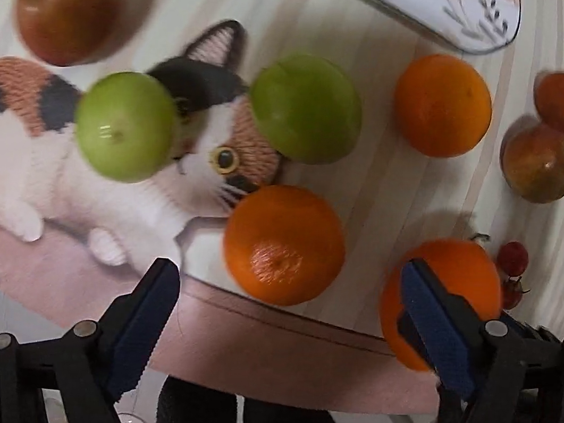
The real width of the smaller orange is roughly 6.7cm.
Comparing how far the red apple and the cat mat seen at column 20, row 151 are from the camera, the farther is the cat mat.
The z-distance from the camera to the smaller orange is 15.9cm.
